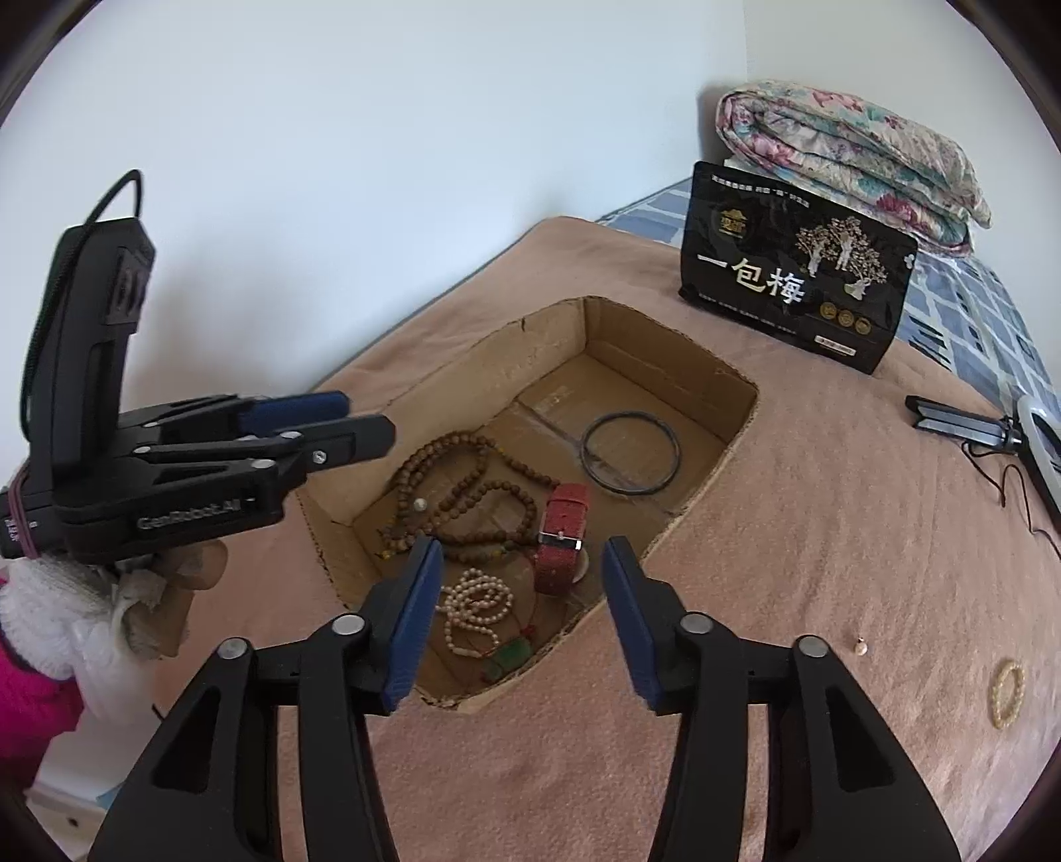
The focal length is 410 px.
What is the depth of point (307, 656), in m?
0.063
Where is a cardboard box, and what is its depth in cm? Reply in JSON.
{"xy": [736, 398], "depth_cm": 24.5}
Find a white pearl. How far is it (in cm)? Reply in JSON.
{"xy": [420, 505], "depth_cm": 26.5}
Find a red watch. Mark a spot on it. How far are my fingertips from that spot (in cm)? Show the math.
Where the fingertips would meet: at (525, 553), depth ~ 12.9 cm
Red watch: at (563, 531), depth ~ 19.0 cm
Forward = object depth - fingertip depth = 19.0 - 12.9 = 6.1 cm
Right of the fingertips ~ 1.9 cm
Down from the fingertips ~ 0.6 cm
Total distance = sqrt(forward**2 + right**2 + down**2) = sqrt(6.1**2 + 1.9**2 + 0.6**2) = 6.4 cm
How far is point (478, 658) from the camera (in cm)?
20.3
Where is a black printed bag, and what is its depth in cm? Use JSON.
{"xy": [795, 285], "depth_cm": 30.4}
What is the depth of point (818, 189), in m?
0.639
